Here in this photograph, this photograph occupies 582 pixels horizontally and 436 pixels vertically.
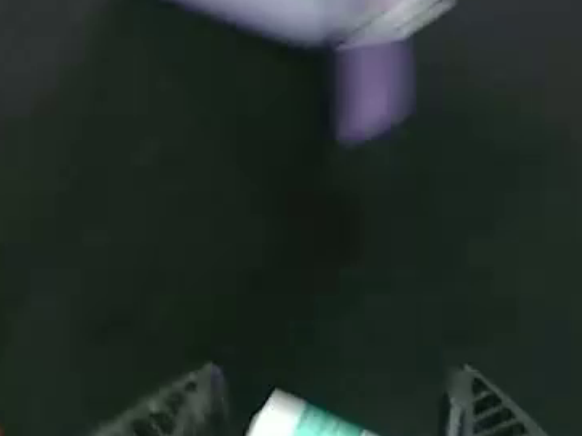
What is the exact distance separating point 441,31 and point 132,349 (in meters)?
0.21

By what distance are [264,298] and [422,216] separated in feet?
0.26

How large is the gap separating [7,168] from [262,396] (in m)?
0.14

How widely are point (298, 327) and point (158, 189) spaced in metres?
0.08

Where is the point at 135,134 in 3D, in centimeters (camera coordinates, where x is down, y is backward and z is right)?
(-3.6, -31.5, -6.7)

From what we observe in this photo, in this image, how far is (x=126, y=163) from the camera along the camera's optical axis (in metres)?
0.31

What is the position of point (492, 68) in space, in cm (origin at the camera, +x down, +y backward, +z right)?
(-7.1, -35.6, 9.6)

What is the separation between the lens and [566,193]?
332mm

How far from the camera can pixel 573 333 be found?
30.4 centimetres

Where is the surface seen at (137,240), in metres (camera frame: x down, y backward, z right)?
(0.009, -0.295, -0.062)

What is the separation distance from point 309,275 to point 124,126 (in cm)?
10.3

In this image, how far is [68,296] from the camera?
0.28 m

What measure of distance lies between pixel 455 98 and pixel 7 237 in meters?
0.21

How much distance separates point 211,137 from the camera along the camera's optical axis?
0.32 meters

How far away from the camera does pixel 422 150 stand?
33.1 centimetres

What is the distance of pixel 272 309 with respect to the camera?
0.29 metres

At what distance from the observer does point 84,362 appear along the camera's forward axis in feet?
0.89

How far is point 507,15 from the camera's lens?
0.37 meters
